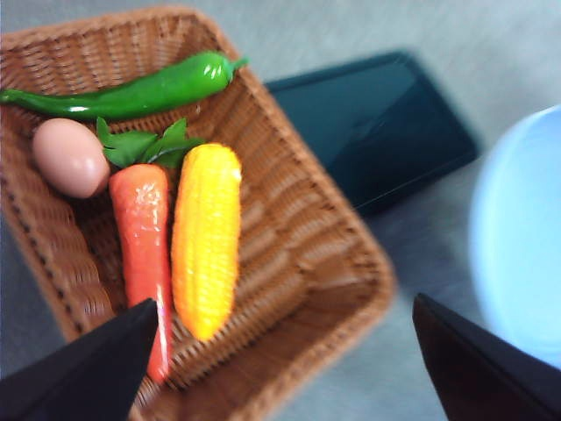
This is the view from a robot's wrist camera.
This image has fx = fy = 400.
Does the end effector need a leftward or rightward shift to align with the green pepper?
left
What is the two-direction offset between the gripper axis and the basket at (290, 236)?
0.002 meters to the right, 0.062 meters down
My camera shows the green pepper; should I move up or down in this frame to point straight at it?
up
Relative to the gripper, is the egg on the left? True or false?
true
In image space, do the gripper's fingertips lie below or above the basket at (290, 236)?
below
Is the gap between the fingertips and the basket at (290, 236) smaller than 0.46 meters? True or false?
true
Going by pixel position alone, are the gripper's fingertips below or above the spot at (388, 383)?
above
